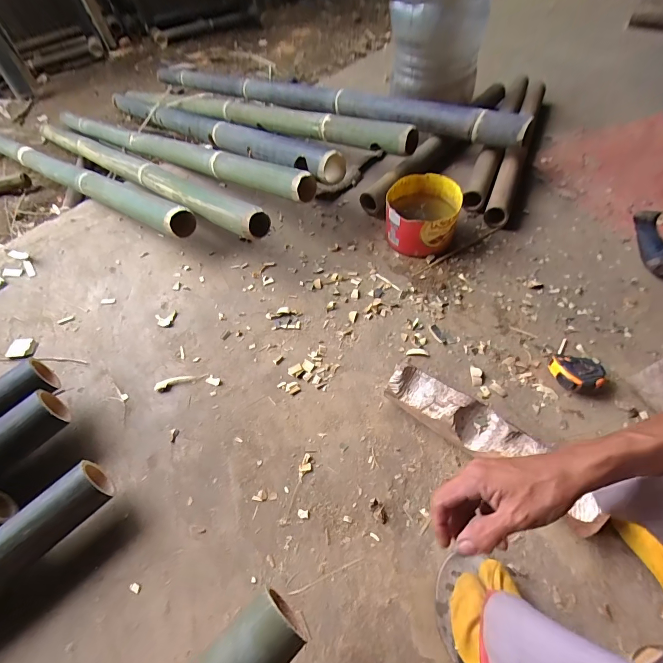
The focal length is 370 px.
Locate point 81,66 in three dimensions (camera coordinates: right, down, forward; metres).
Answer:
(-1.396, -1.483, 2.063)

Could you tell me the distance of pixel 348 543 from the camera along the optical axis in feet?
1.612

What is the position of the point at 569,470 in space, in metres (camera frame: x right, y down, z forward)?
(0.187, 0.109, 0.291)

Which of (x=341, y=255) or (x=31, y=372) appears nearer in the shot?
(x=31, y=372)

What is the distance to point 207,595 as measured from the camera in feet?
1.524

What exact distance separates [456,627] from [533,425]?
0.285 meters

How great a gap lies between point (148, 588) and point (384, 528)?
31.3 cm

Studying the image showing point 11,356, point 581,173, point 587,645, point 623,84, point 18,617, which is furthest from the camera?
point 623,84

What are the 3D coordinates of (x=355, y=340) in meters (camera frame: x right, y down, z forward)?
(0.042, 0.015, 0.663)

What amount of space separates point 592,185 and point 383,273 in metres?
0.494

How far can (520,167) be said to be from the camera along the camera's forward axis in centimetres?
77.8

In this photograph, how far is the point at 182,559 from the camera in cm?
48.8

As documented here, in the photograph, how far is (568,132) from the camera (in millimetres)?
885

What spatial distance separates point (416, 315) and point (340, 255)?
21.9 cm

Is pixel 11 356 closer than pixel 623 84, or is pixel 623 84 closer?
pixel 11 356

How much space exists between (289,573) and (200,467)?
19.6 cm

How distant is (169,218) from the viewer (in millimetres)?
740

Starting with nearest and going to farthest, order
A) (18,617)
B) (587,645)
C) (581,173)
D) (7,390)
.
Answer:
1. (587,645)
2. (18,617)
3. (7,390)
4. (581,173)

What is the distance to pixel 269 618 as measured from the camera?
336 millimetres

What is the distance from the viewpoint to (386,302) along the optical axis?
2.293 feet

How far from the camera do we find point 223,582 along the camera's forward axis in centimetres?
47.2

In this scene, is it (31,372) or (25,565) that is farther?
(31,372)

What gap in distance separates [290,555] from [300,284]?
46.8 cm
